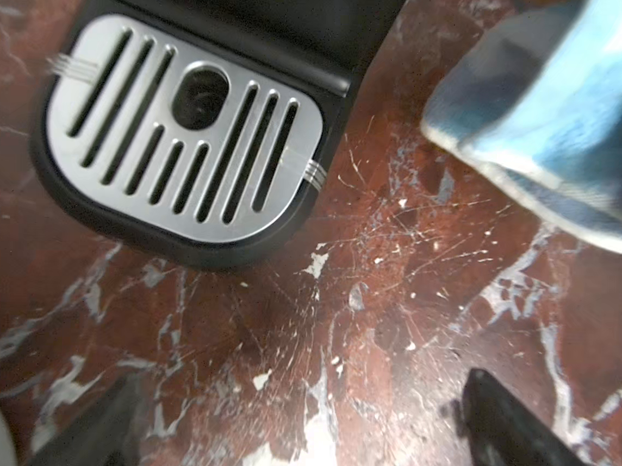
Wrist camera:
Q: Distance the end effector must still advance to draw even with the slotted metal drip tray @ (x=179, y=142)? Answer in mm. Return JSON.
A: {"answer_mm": 74}
